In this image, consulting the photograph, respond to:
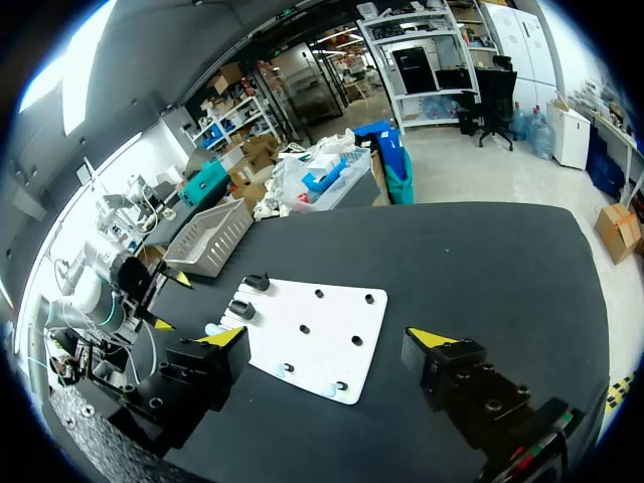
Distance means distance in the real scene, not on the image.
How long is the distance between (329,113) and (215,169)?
4069 millimetres

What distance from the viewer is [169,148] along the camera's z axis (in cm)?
336.4

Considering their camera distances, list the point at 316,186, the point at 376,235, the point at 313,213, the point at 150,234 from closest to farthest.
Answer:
the point at 376,235 < the point at 313,213 < the point at 316,186 < the point at 150,234

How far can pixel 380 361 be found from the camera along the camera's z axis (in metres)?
0.226

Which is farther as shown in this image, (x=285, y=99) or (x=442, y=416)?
(x=285, y=99)

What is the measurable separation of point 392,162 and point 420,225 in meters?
0.997

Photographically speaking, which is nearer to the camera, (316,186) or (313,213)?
(313,213)

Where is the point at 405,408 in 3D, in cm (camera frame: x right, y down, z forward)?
(8.7, 17.2, 17.6)

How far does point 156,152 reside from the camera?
3.092 m

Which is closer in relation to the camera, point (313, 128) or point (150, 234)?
point (150, 234)

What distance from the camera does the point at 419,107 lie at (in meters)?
2.274

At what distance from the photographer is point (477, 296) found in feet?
0.727

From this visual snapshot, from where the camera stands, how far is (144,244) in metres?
1.615

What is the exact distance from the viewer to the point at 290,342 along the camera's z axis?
0.286 meters

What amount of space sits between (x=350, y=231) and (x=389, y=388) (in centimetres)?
28.5

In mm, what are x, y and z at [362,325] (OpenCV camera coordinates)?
(47, 95, 261)

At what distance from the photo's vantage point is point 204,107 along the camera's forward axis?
283.0 cm

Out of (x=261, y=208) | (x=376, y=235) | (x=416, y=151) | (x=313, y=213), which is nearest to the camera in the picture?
(x=376, y=235)

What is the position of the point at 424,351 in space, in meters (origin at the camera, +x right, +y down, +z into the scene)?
(0.043, 0.044, 0.079)

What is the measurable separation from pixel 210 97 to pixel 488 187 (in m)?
5.041

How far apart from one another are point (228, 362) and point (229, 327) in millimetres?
319

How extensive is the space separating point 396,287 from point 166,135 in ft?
17.969

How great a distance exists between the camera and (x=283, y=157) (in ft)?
4.087
